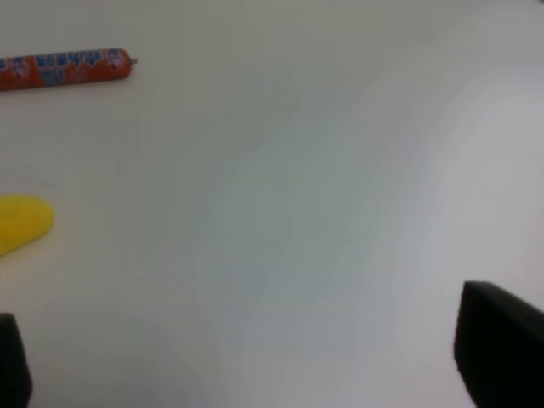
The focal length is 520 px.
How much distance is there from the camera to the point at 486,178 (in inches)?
17.21

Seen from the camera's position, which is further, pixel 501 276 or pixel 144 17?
pixel 144 17

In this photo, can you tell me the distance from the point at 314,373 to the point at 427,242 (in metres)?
0.135

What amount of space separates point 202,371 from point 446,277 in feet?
0.619

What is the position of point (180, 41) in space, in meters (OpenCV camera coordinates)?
(-0.094, -0.169, 0.512)

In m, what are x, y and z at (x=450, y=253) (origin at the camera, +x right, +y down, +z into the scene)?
(0.131, 0.030, 0.399)

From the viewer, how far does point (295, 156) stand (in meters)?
0.443

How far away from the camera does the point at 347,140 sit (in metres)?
0.454

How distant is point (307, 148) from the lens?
17.66 inches

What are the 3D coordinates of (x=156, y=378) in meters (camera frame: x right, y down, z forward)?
(-0.079, 0.108, 0.345)

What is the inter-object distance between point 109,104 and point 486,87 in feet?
1.138

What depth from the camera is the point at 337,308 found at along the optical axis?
373 millimetres

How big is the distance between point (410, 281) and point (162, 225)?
192 millimetres

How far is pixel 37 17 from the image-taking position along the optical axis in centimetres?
52.2

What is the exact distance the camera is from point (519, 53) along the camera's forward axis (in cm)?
51.9

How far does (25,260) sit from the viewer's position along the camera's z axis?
1.273ft

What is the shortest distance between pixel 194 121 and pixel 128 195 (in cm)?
9.1

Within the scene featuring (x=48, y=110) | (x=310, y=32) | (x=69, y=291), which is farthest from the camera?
(x=310, y=32)

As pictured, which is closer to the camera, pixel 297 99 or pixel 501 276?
pixel 501 276

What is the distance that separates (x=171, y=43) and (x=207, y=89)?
0.071 m

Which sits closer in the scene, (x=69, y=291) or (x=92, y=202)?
(x=69, y=291)

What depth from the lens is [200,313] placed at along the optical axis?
369 millimetres

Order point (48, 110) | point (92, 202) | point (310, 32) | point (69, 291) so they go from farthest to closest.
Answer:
point (310, 32) → point (48, 110) → point (92, 202) → point (69, 291)
